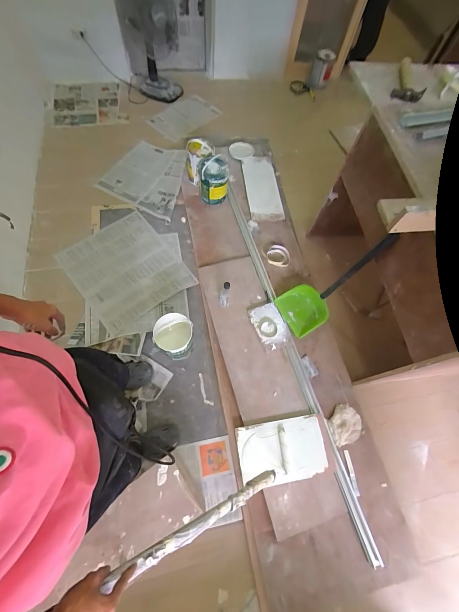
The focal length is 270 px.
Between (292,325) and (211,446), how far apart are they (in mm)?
698

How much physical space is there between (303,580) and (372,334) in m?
1.11

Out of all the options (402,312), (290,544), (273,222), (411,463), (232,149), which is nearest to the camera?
(402,312)

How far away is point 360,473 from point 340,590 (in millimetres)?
408

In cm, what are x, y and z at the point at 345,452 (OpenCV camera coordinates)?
(51.8, 65.3, 121.2)

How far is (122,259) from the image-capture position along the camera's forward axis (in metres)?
1.65

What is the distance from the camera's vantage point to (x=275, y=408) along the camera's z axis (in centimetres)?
122.9

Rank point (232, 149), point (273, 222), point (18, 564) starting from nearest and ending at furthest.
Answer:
point (18, 564) < point (273, 222) < point (232, 149)

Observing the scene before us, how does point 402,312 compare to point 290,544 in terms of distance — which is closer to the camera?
point 402,312

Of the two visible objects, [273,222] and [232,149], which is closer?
[273,222]

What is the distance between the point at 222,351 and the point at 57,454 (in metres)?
1.08

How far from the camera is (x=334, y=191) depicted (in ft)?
4.80

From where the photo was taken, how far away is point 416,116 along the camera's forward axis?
1.00 m

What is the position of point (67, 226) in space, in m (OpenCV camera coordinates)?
(-1.012, -0.495, 1.689)

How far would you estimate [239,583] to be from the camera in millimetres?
1035

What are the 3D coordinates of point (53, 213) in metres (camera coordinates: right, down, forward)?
(-1.120, -0.589, 1.722)

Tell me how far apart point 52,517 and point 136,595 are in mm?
1063

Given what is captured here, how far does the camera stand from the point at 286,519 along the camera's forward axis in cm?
107.2

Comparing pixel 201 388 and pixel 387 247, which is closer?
pixel 387 247

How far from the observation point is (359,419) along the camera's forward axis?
1261 mm

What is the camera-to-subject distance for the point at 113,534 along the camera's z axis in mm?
857

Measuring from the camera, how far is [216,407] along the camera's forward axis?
4.156 feet

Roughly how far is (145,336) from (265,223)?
1084mm
